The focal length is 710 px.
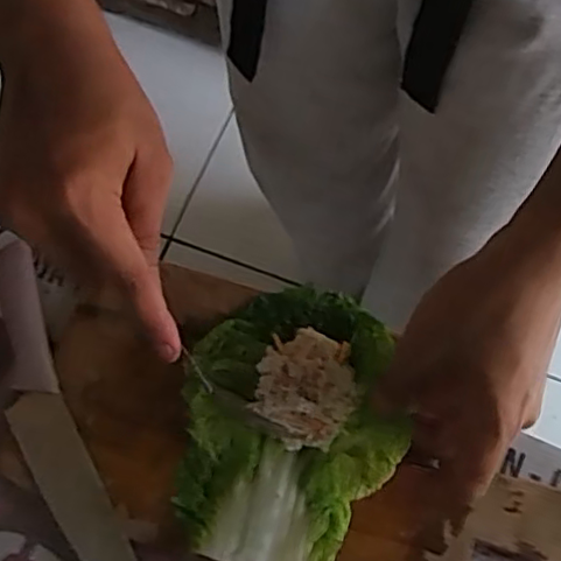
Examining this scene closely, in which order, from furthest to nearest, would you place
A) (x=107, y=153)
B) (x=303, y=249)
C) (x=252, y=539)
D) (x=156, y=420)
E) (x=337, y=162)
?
(x=303, y=249) → (x=337, y=162) → (x=156, y=420) → (x=252, y=539) → (x=107, y=153)

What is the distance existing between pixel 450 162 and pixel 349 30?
13.9 centimetres

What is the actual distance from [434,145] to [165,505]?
34.1 centimetres

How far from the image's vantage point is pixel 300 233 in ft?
3.35

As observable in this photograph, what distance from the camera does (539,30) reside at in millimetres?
448

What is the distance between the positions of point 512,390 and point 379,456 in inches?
3.66

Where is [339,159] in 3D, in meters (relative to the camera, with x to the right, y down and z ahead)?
(0.063, -0.127, 0.757)

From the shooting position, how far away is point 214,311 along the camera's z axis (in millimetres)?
433

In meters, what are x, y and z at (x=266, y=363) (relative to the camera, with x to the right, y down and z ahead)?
(-0.008, 0.046, 0.394)

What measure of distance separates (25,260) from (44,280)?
1.7 centimetres

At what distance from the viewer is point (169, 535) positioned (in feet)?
1.25

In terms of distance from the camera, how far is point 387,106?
0.69 metres

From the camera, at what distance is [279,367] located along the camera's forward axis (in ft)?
1.28

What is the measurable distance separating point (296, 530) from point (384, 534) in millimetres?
48

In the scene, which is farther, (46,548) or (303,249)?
(303,249)

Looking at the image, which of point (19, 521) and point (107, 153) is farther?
point (19, 521)

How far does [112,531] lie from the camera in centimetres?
38.4

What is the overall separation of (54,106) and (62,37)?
3.3 centimetres

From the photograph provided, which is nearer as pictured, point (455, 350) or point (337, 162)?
point (455, 350)

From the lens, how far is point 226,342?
42.4 cm

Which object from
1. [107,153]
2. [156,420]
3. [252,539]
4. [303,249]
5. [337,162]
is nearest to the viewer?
[107,153]

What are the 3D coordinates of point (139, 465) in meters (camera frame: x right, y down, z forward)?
(-0.079, 0.104, 0.398)

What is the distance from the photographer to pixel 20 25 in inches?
12.90
